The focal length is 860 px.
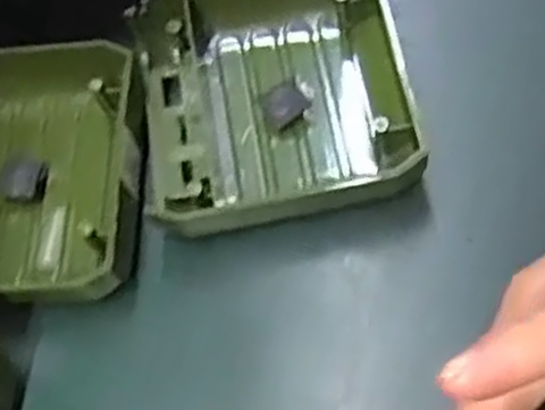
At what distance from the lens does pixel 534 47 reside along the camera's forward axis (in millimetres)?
336

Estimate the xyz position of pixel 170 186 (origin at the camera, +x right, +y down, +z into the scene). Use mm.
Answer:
(-35, -6, 296)

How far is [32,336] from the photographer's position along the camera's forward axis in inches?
11.36

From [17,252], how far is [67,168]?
3.4 cm

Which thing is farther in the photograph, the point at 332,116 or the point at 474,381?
the point at 332,116

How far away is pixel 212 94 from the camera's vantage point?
31.5 cm

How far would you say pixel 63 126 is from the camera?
1.027 ft

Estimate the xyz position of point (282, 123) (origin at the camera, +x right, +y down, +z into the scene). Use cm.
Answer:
(0.3, -2.9, 30.1)

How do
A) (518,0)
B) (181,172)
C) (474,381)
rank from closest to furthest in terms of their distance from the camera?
(474,381), (181,172), (518,0)

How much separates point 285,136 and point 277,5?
4.9 centimetres

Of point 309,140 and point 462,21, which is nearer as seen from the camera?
point 309,140

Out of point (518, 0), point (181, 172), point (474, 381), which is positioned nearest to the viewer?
point (474, 381)

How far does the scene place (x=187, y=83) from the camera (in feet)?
1.03

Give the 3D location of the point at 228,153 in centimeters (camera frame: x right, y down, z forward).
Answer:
(-1.5, -1.8, 30.4)

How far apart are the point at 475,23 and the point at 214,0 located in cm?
10.4

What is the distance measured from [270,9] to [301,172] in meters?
0.06

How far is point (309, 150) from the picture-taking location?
0.987 feet

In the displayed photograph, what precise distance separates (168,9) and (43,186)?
78 mm

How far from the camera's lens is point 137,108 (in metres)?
0.31

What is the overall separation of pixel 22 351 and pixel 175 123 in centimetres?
9.3

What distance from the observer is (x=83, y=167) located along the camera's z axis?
30.8cm

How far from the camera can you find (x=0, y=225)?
1.001 ft
